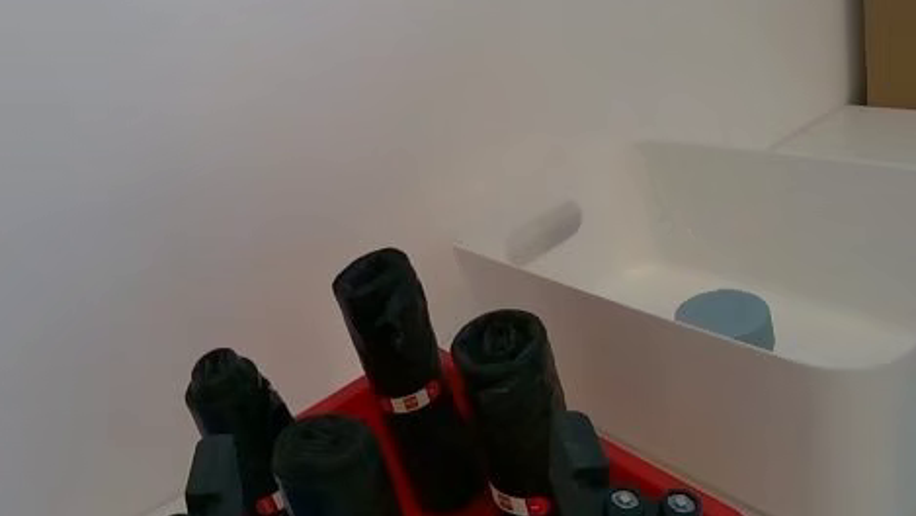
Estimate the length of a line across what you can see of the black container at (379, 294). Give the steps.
Actual size: about 3.6 cm
Edges: (377, 395), (439, 371)
Apparent size = sqrt((439 - 377)^2 + (395 - 371)^2) = 66 px
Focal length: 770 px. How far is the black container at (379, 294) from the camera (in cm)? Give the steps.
Depth = focal length * actual size / apparent size = 770 * 3.6 / 66 = 42.0 cm
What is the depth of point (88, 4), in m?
0.46
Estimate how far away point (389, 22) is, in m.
0.56
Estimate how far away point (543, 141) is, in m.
0.65
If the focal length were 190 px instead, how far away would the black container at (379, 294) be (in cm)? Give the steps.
Depth = focal length * actual size / apparent size = 190 * 3.6 / 66 = 10.4 cm
